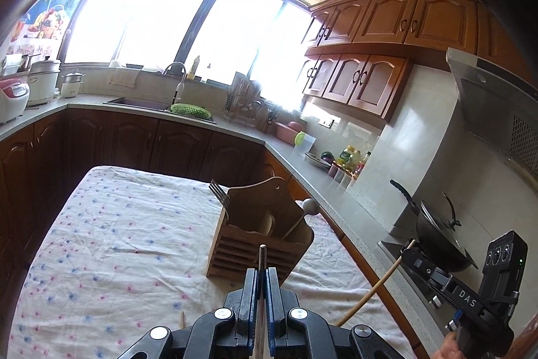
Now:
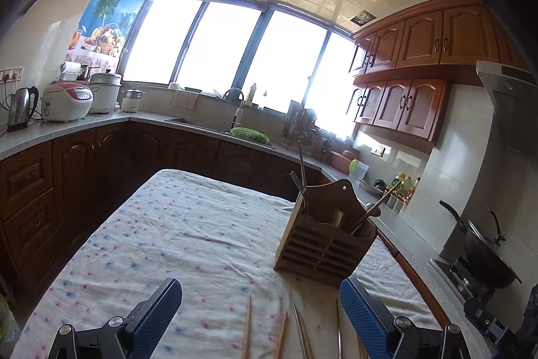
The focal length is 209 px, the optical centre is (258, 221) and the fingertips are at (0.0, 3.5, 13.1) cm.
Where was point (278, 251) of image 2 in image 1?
[210, 254]
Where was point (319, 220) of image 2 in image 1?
[247, 230]
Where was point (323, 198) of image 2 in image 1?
[254, 199]
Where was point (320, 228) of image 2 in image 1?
[248, 237]
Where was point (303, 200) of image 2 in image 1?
[226, 212]
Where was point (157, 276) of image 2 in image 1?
[93, 305]
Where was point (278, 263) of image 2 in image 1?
[210, 270]
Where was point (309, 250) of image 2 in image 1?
[240, 258]
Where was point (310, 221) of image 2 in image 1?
[237, 231]
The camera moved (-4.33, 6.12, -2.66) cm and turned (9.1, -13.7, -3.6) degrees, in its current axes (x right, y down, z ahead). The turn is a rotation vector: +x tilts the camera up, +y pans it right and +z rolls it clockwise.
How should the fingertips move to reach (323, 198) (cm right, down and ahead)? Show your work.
Match in image 1: (254, 199)
Lens distortion: small
Corrected for the turn = (254, 199) rotated by (-9.1, 13.7, 3.6) degrees = (305, 234)
Disparity in y = 234 - 198 = 36 px
Pixels from centre = 234 - 221 = 13 px
Depth = (focal length · move down - pixels from centre · move ahead) / disparity = (209 · 6.12 - 13 · (-2.66)) / 36 = (1279.08 - (-34.58)) / 36 = 1313.66 / 36 = 36.5 cm
Right of the camera ≈ 11.8 cm
Down from the camera ≈ -4.2 cm
Offset = (right, down, depth) - fingertips = (11.8, -4.2, 36.5) - (0.0, 3.5, 13.1) = (11.8, -7.7, 23.4) cm
Would closing now pinch that exact spot? no
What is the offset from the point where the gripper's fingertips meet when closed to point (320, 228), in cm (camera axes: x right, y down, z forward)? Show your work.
Match in image 1: (248, 237)
Lens distortion: small
Corrected for the turn = (248, 237) rotated by (-9.1, 13.7, 3.6) degrees = (297, 273)
Disparity in y = 273 - 228 = 45 px
Pixels from centre = 273 - 221 = 52 px
Depth = (focal length · move down - pixels from centre · move ahead) / disparity = (209 · 6.12 - 52 · (-2.66)) / 45 = (1279.08 - (-138.32)) / 45 = 1417.4 / 45 = 31.5 cm
Right of the camera ≈ 9.7 cm
Down from the camera ≈ 1.1 cm
Offset = (right, down, depth) - fingertips = (9.7, 1.1, 31.5) - (0.0, 3.5, 13.1) = (9.7, -2.4, 18.4) cm
Would closing now pinch that exact spot? no
